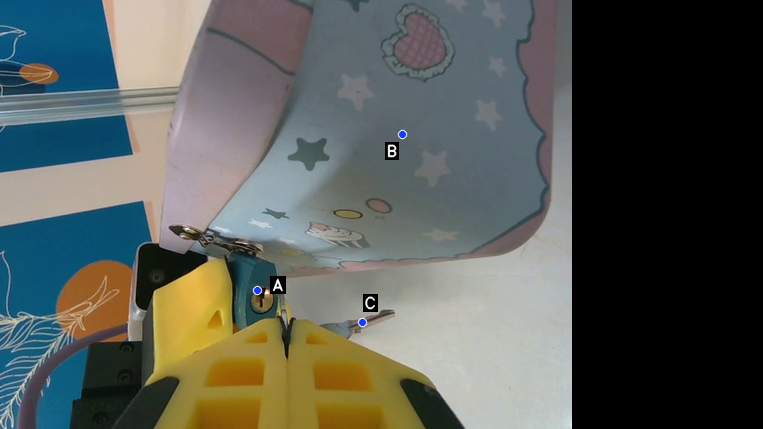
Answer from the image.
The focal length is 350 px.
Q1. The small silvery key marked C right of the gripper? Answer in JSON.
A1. {"answer": true}

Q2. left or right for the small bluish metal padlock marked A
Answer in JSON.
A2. {"answer": "left"}

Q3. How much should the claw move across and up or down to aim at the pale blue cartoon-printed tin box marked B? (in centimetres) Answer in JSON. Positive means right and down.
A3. {"right_cm": 2.3, "down_cm": -5.5}

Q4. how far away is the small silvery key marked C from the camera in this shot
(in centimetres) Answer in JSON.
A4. {"answer_cm": 25.5}

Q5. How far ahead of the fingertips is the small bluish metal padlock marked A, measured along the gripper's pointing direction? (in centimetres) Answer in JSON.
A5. {"answer_cm": 2.0}

